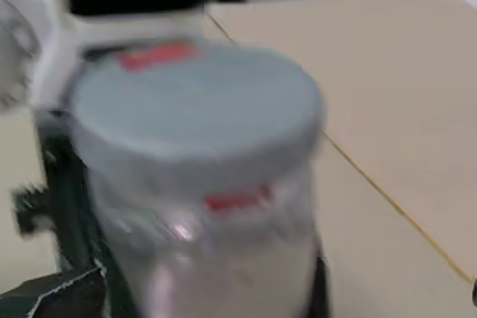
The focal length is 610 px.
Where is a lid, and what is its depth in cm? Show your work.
Pixel: (180, 119)
Edge pixels: (72, 119), (322, 119)
Size in the image = 322 - 72 = 250 px
Actual size ≈ 4.9 cm
Distance from the camera = focal length · actual size / size in the image = 610 · 4.9 / 250 = 12.0 cm
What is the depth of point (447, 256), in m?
0.417
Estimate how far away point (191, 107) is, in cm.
12.0
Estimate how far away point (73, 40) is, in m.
0.177
